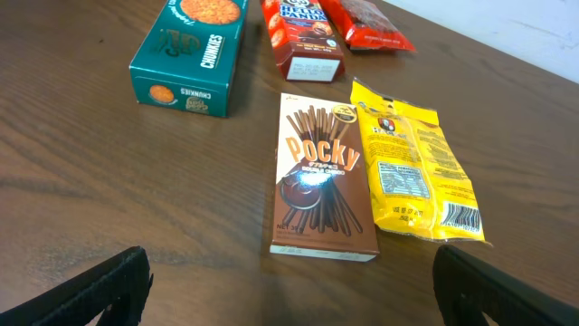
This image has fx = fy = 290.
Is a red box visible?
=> Yep.
